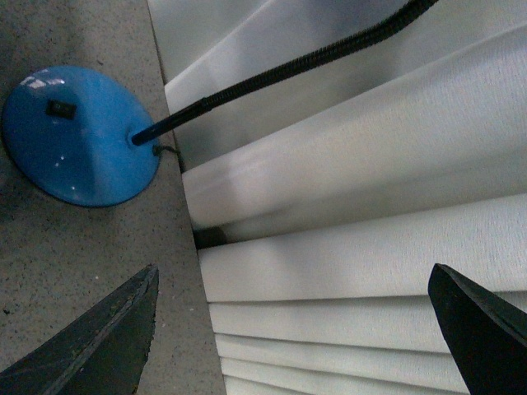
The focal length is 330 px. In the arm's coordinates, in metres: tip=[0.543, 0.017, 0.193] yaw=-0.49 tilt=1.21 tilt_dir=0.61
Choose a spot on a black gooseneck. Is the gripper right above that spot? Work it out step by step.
Black gooseneck: pixel (313, 53)
Going straight down, the gripper lands at: (10, 324)
Gap right in the picture ≈ 0.041 m
Gap up in the picture ≈ 0.143 m
Picture right, in the arm's axes = (cos(yaw), sin(yaw)) = (cos(-0.49), sin(-0.49)) = (0.882, -0.471)
Picture up, in the arm's axes = (-sin(yaw), cos(yaw)) = (0.471, 0.882)
Move = gap right × picture right + gap up × picture up = 0.041 × (0.882, -0.471) + 0.143 × (0.471, 0.882) = (0.104, 0.107) m
Goal = tip + move = (0.543, 0.017) + (0.104, 0.107) = (0.647, 0.124) m
Length of the move = √(0.104² + 0.107²) = 0.149 m
Lined up (within 0.02 m)? 0.149 ≥ 0.02, so no
